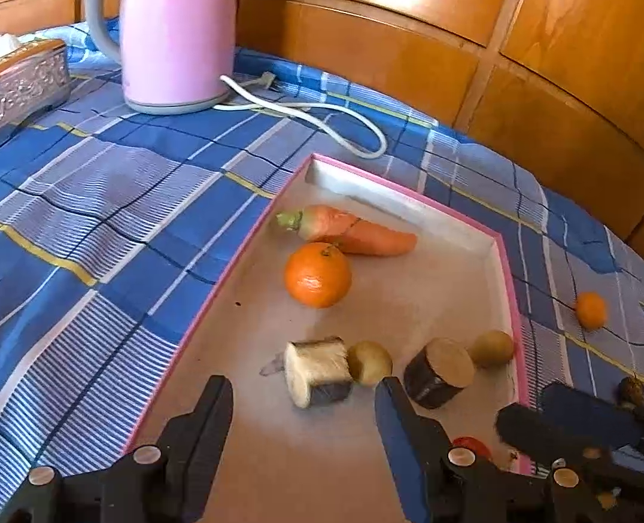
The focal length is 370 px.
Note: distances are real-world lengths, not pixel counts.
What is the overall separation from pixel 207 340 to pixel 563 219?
18.22 inches

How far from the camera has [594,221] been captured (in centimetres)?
45.7

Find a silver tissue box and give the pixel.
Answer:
[6,93]

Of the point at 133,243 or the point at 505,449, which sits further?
the point at 133,243

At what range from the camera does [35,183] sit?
0.255 m

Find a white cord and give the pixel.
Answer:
(335, 122)

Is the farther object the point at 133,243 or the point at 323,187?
the point at 323,187

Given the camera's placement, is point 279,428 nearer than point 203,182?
Yes

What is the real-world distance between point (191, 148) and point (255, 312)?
0.205 meters

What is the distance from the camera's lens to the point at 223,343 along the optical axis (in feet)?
0.618

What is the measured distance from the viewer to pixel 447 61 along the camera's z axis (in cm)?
44.6

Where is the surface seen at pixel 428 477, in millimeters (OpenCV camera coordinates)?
(24, 47, 68)

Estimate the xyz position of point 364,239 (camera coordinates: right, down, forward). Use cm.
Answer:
(3.0, -1.6, 25.7)

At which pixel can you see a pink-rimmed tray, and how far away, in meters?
[251, 334], 0.198 meters

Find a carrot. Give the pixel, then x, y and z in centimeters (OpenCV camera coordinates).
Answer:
[353, 230], at (2.2, -2.1, 25.2)

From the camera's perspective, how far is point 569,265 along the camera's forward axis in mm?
369

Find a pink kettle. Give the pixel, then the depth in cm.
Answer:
(176, 18), 30.9 cm

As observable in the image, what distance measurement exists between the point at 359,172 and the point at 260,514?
0.263 metres

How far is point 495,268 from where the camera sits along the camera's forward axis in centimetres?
28.6

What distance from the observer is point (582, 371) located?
25.6 centimetres

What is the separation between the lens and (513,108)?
0.453 m

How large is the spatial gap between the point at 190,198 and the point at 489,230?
25.6cm
